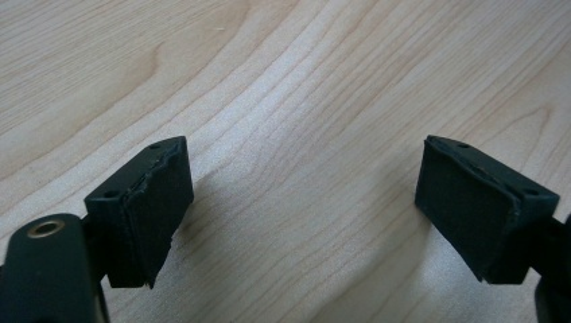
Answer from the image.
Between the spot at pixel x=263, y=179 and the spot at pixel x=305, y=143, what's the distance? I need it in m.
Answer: ~0.021 metres
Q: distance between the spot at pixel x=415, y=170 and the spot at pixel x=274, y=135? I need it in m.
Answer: ~0.054 metres
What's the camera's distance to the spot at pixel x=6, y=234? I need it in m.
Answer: ~0.096 metres
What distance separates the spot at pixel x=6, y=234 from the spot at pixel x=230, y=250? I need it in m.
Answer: ~0.075 metres
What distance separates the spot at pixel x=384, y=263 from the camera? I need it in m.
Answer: ~0.094 metres
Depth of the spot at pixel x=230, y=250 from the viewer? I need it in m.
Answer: ~0.096 metres
